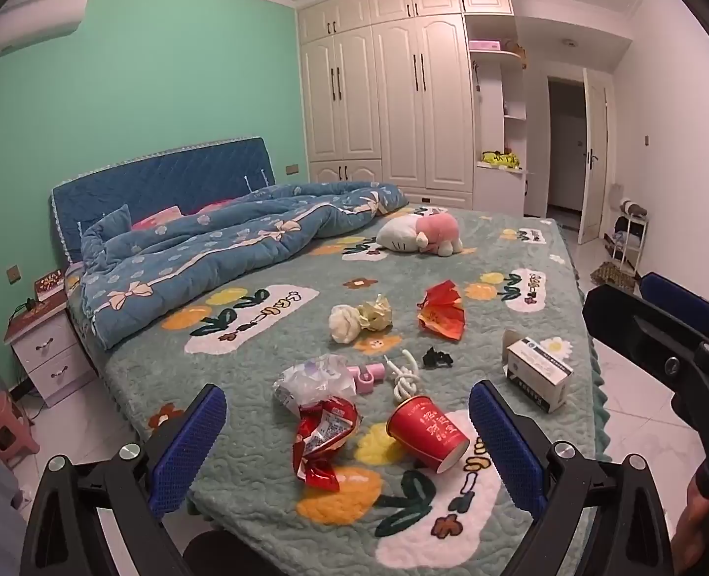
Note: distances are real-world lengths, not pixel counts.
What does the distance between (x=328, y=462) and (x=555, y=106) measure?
210.67 inches

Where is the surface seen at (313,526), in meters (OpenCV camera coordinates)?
(-0.042, 0.251, 0.247)

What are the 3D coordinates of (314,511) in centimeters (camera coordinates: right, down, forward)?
(-4.2, 23.6, 25.8)

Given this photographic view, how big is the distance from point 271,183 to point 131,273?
5.914 ft

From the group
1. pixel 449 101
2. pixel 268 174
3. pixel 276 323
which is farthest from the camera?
pixel 268 174

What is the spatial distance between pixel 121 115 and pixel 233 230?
4.418ft

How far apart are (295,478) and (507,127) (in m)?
2.858

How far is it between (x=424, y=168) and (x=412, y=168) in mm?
100

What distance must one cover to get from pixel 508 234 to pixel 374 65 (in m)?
1.966

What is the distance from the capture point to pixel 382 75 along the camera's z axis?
2.078m

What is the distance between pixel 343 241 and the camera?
115.9cm

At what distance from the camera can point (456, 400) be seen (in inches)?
15.38

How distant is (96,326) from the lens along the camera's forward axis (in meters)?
0.521

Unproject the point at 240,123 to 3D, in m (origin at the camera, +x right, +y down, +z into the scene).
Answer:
(-0.904, -1.340, 2.069)

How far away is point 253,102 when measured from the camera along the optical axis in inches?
82.85

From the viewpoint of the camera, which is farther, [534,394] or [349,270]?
[349,270]

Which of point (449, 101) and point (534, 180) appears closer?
point (449, 101)

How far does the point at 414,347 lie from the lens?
1.678 feet

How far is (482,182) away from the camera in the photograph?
82.54 inches

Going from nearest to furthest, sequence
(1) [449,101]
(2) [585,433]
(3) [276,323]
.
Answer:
(2) [585,433], (3) [276,323], (1) [449,101]

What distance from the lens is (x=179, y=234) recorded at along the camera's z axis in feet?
3.399

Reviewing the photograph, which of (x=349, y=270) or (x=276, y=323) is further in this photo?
(x=349, y=270)

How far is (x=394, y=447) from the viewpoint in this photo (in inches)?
12.91
